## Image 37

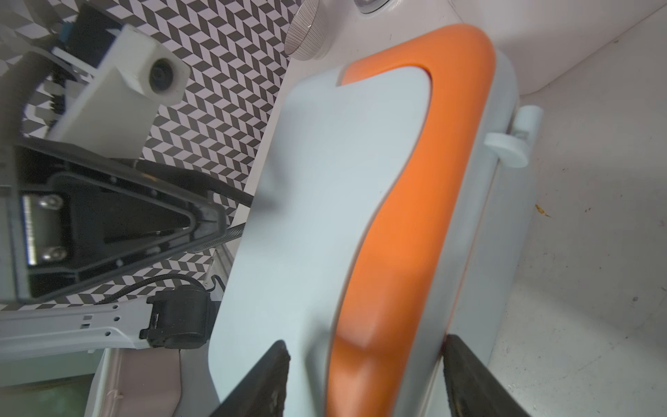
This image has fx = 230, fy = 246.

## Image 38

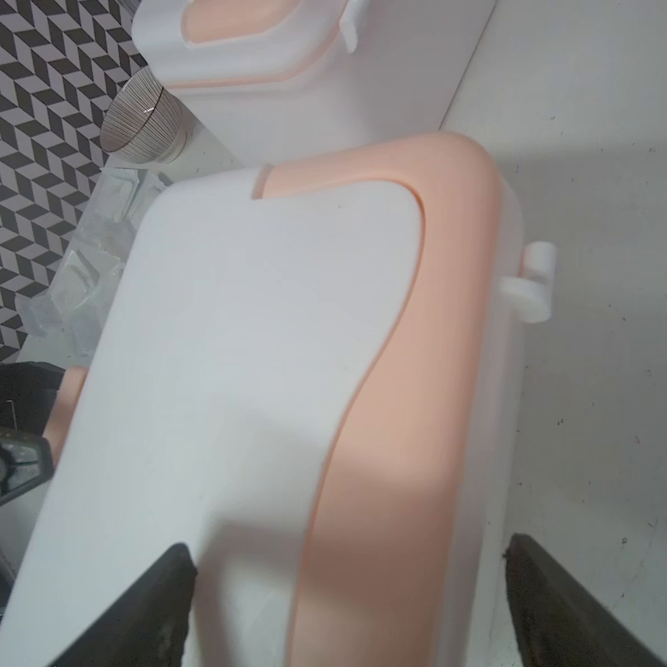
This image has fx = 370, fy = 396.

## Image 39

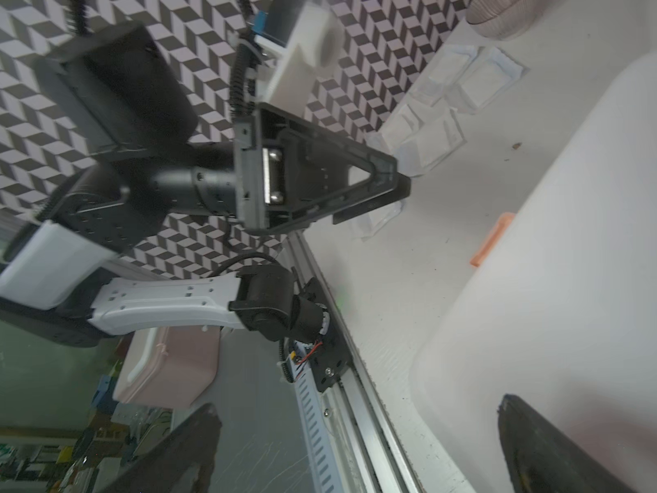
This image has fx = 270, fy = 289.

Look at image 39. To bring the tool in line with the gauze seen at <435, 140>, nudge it right.
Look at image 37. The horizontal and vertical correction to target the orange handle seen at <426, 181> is 3 cm right and 6 cm up.
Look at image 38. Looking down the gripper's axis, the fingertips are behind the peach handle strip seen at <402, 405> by 1 cm.
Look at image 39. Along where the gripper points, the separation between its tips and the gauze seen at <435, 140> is 41 cm.
